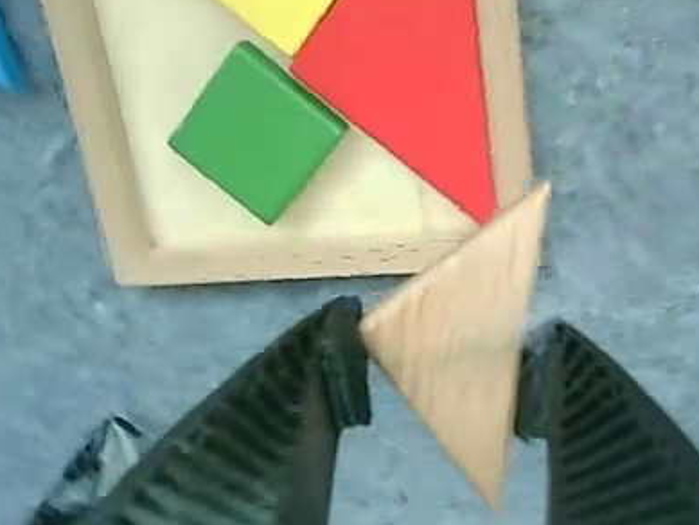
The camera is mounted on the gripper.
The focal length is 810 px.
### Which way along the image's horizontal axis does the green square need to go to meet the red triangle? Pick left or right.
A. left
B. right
B. right

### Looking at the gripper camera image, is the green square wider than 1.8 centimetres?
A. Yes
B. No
A. Yes

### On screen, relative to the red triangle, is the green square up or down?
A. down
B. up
A. down

